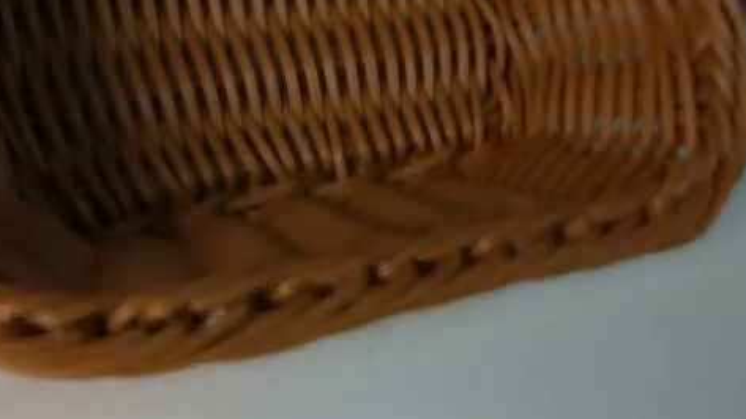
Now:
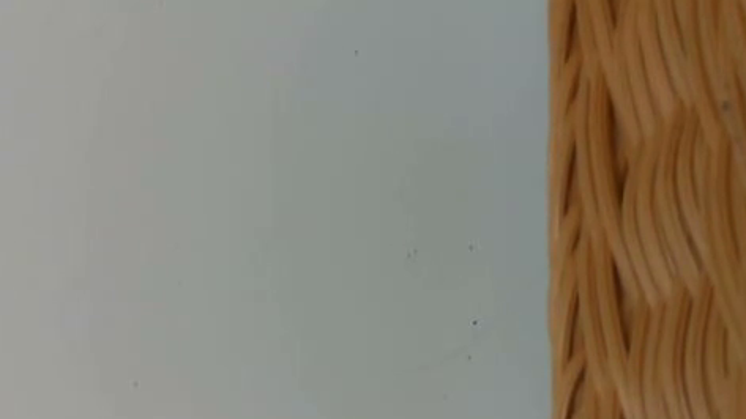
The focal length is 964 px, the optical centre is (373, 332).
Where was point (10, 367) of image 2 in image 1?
out of view
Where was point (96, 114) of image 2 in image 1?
out of view
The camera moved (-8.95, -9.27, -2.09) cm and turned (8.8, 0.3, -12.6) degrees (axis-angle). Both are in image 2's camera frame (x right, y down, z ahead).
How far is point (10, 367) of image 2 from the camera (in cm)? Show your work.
Same point in image 1: out of view, so can't triangulate
Depth by eye ≈ 22.8 cm
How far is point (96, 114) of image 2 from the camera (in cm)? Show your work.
Same point in image 1: out of view, so can't triangulate
Depth by eye ≈ 24.2 cm
